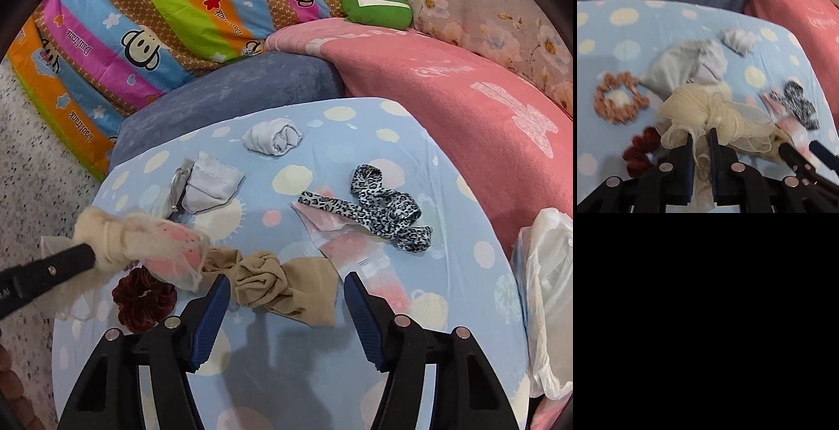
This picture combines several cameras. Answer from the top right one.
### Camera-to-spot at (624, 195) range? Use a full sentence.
The depth at the spot at (624, 195) is 0.064 m.

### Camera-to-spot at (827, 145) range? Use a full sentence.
The depth at the spot at (827, 145) is 0.294 m.

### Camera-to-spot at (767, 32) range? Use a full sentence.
The depth at the spot at (767, 32) is 0.389 m.

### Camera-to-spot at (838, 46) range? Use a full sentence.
The depth at the spot at (838, 46) is 0.418 m.

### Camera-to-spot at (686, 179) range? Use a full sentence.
The depth at the spot at (686, 179) is 0.076 m.

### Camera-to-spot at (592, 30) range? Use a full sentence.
The depth at the spot at (592, 30) is 0.249 m.

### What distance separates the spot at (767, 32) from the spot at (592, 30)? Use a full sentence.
The distance separating the spot at (767, 32) and the spot at (592, 30) is roughly 0.395 m.

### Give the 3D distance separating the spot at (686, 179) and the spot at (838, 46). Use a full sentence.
The estimated distance from the spot at (838, 46) to the spot at (686, 179) is 0.591 m.

